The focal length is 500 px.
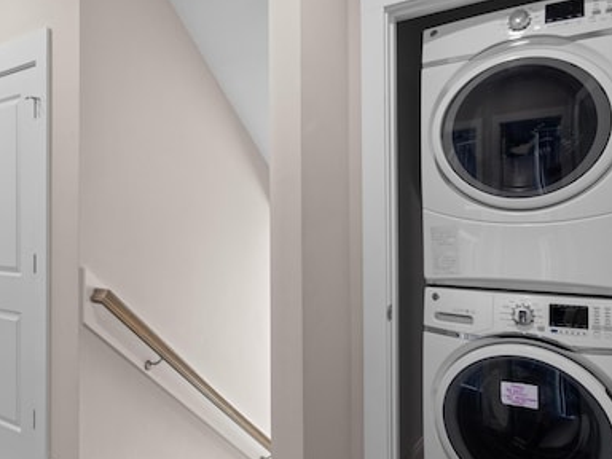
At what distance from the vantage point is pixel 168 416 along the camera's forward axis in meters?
2.52

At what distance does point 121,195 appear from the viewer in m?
2.26

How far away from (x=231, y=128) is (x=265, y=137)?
29cm

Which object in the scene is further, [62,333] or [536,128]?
[62,333]

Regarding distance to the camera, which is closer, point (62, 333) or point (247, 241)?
point (62, 333)

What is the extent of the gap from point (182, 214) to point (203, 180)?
284 millimetres

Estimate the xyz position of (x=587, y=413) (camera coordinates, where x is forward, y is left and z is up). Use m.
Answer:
(1.53, -0.82, -0.54)

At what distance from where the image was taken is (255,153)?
346 cm

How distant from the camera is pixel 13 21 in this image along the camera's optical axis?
2.31 meters

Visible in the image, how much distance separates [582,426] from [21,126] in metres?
2.52

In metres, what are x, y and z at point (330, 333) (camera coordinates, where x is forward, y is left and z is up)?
(1.70, -0.08, -0.35)

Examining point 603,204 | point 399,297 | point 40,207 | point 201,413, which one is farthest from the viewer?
point 201,413

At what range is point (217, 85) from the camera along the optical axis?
3.00 metres

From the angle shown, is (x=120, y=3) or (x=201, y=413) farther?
(x=201, y=413)

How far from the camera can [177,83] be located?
2644 mm

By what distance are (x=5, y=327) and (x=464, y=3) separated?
96.0 inches

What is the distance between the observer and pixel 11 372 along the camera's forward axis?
7.56 ft

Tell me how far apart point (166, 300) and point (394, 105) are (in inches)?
60.6

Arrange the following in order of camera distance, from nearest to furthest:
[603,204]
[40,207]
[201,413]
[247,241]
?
[603,204] < [40,207] < [201,413] < [247,241]

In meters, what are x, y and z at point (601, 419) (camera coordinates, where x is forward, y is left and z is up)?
(1.50, -0.85, -0.55)

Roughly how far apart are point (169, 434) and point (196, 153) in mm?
1510

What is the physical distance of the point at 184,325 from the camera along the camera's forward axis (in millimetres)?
2680

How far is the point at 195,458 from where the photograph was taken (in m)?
2.69
